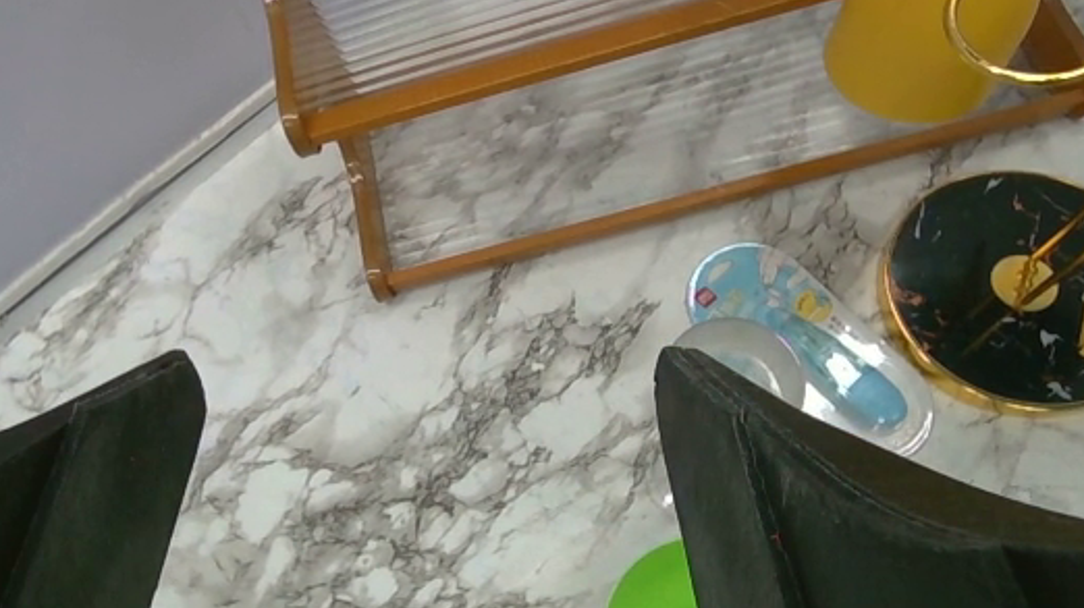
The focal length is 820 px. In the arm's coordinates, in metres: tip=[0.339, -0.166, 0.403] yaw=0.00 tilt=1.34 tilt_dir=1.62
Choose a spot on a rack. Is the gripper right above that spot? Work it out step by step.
Rack: at (557, 59)
Going straight down, the gripper lands at: (582, 575)
Offset right in the picture: about 0.016 m, after correcting for the viewing angle (in raw pixels, the point is left of the landing spot)
Offset up in the picture: about 0.251 m
Picture right, in the arm's axes = (cos(yaw), sin(yaw)) = (cos(0.00), sin(0.00)) = (1.000, 0.000)
Picture up, in the arm's axes = (-sin(yaw), cos(yaw)) = (0.000, 1.000)
Move = offset right * picture right + offset up * picture up = 0.016 * (1.000, 0.000) + 0.251 * (0.000, 1.000) = (0.016, 0.251) m
Goal = tip + move = (0.339, -0.166) + (0.016, 0.251) = (0.355, 0.085) m
Distance to move = sqrt(0.016^2 + 0.251^2) = 0.252 m
Lined up (within 0.02 m)? 0.252 >= 0.02, so no
